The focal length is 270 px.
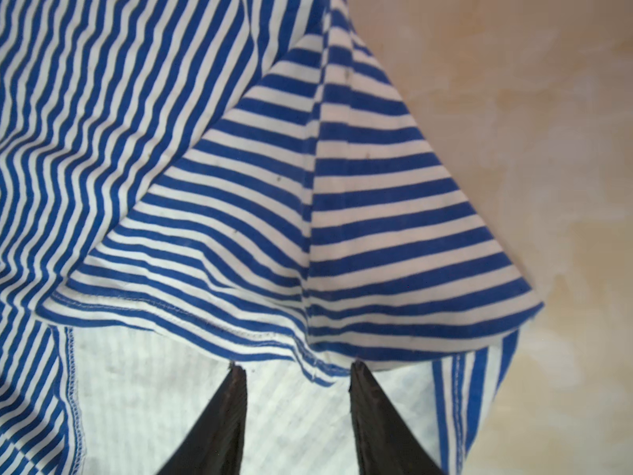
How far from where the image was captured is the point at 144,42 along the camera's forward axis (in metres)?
0.121

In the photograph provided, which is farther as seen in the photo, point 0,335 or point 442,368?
point 0,335

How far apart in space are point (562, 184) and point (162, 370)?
0.668 ft

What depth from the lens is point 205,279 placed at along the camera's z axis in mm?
129

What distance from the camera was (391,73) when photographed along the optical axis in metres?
0.107

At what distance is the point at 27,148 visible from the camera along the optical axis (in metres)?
0.141

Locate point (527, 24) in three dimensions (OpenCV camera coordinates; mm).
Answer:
(74, -70, 97)

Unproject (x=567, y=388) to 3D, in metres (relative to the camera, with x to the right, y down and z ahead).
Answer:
(0.098, 0.055, 0.112)

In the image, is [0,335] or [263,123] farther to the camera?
[0,335]

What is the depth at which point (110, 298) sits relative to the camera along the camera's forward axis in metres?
0.140

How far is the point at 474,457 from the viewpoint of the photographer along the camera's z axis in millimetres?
123

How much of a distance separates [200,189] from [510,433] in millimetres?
167

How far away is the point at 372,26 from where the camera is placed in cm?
10.5

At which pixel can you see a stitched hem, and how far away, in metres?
[182, 316], 0.134 metres

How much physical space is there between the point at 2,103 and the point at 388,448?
0.248 m

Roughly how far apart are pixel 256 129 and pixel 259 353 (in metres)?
0.100

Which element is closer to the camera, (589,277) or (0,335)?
(589,277)

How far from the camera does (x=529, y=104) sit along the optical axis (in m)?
0.100
